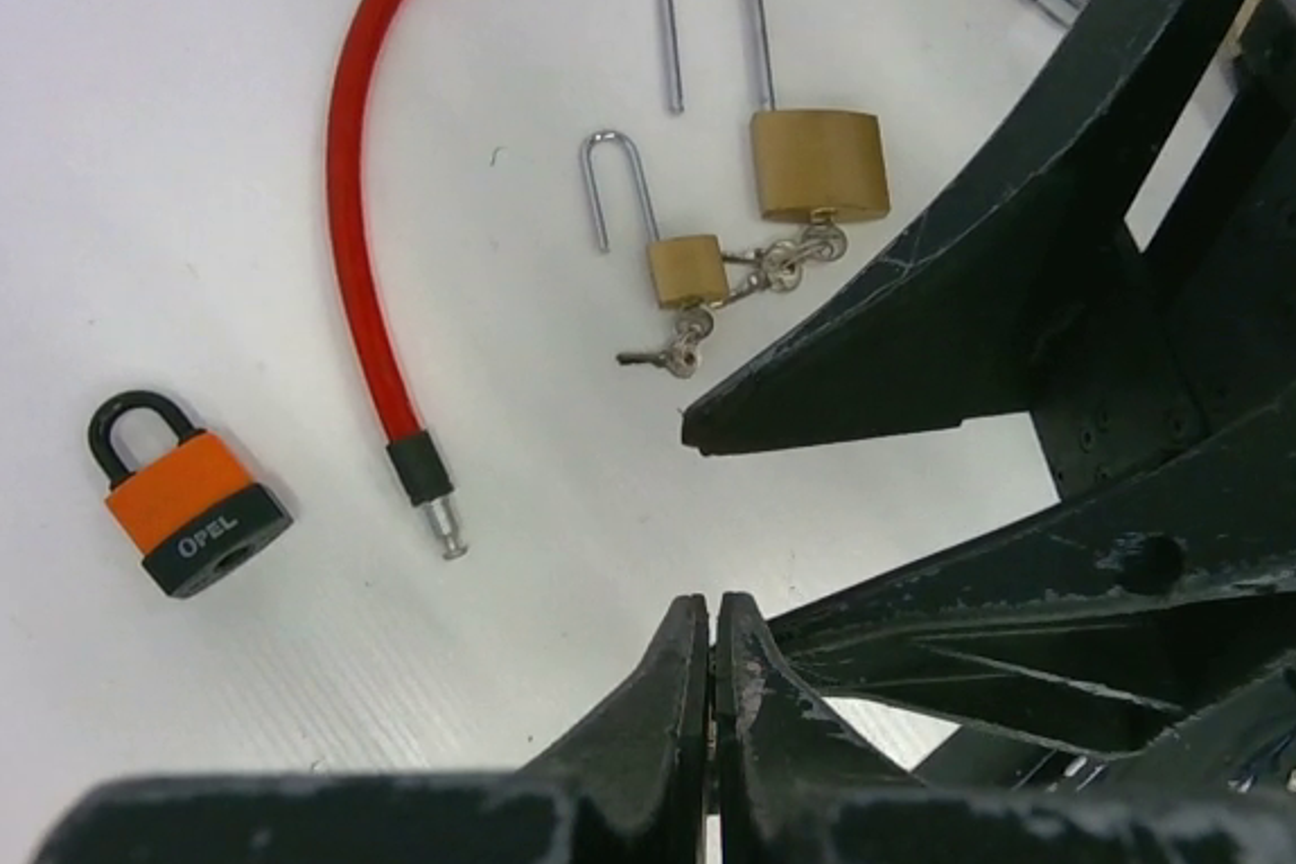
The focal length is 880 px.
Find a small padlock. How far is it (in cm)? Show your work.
Location: (195, 510)
Endpoints: (106, 403), (235, 565)
Span in the image = sqrt((235 - 106)^2 + (565 - 403)^2) = 207 px
True span: about 7.4 cm
Distance from the camera = focal length * true span / span in the image = 880 * 7.4 / 207 = 31.5 cm
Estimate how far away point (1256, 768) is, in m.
0.396
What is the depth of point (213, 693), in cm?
31.1
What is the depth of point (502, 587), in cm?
33.8
